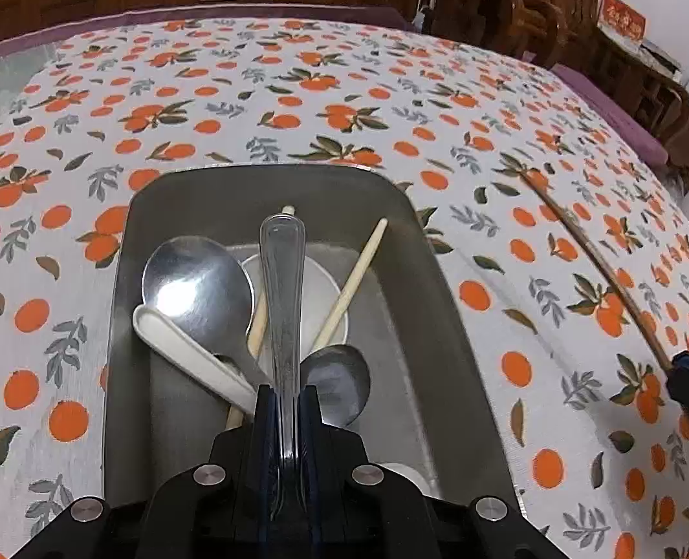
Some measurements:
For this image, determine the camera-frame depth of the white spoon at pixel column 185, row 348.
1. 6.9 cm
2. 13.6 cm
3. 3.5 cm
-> 2
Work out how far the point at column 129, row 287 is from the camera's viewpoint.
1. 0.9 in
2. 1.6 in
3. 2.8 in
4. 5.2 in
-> 4
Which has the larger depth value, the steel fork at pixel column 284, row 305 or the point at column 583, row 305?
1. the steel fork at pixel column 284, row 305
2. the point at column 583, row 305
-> 2
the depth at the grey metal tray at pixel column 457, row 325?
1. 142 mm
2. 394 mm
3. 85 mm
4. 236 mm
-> 1
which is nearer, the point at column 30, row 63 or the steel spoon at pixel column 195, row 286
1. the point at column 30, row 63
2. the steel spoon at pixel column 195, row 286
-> 2
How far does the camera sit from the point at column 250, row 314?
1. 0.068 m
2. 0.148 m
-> 2
